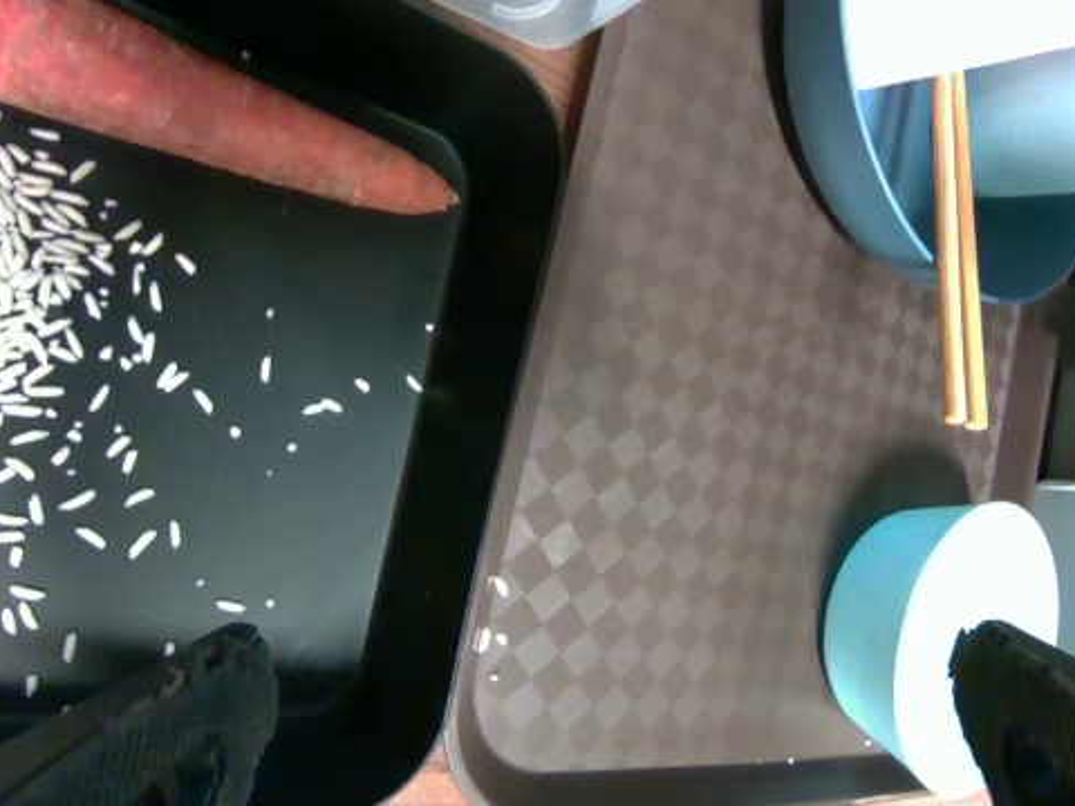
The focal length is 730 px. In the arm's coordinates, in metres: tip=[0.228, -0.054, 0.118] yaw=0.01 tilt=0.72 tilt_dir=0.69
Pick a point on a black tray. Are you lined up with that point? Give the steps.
Black tray: at (343, 536)
Going straight down, the gripper lands at: (349, 517)
Error right in the picture ~ -0.001 m
Error up in the picture ~ -0.005 m
Picture right, in the arm's axes = (cos(yaw), sin(yaw)) = (cos(0.01), sin(0.01)) = (1.000, 0.010)
Picture up, in the arm's axes = (-sin(yaw), cos(yaw)) = (-0.010, 1.000)
Move = error right * picture right + error up * picture up = -0.001 * (1.000, 0.010) + (-0.005) * (-0.010, 1.000) = (-0.001, -0.005) m
New position = tip + move = (0.228, -0.054) + (-0.001, -0.005) = (0.227, -0.059) m
Length of the move = sqrt((-0.001)**2 + (-0.005)**2) = 0.005 m
Lined up (within 0.02 m)? 0.005 < 0.02, so yes
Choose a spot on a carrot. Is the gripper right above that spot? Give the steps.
Carrot: at (75, 63)
Going straight down, the gripper lands at: (349, 517)
Error right in the picture ~ -0.058 m
Error up in the picture ~ 0.099 m
Picture right, in the arm's axes = (cos(yaw), sin(yaw)) = (cos(0.01), sin(0.01)) = (1.000, 0.010)
Picture up, in the arm's axes = (-sin(yaw), cos(yaw)) = (-0.010, 1.000)
Move = error right * picture right + error up * picture up = -0.058 * (1.000, 0.010) + 0.099 * (-0.010, 1.000) = (-0.059, 0.098) m
New position = tip + move = (0.228, -0.054) + (-0.059, 0.098) = (0.169, 0.044) m
Length of the move = sqrt((-0.059)**2 + 0.098**2) = 0.114 m
Lined up (within 0.02 m)? 0.114 >= 0.02, so no
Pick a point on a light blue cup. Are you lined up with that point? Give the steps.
Light blue cup: at (946, 569)
Going straight down, the gripper lands at: (349, 517)
Error right in the picture ~ 0.208 m
Error up in the picture ~ -0.033 m
Picture right, in the arm's axes = (cos(yaw), sin(yaw)) = (cos(0.01), sin(0.01)) = (1.000, 0.010)
Picture up, in the arm's axes = (-sin(yaw), cos(yaw)) = (-0.010, 1.000)
Move = error right * picture right + error up * picture up = 0.208 * (1.000, 0.010) + (-0.033) * (-0.010, 1.000) = (0.208, -0.031) m
New position = tip + move = (0.228, -0.054) + (0.208, -0.031) = (0.436, -0.085) m
Length of the move = sqrt(0.208**2 + (-0.031)**2) = 0.210 m
Lined up (within 0.02 m)? 0.210 >= 0.02, so no
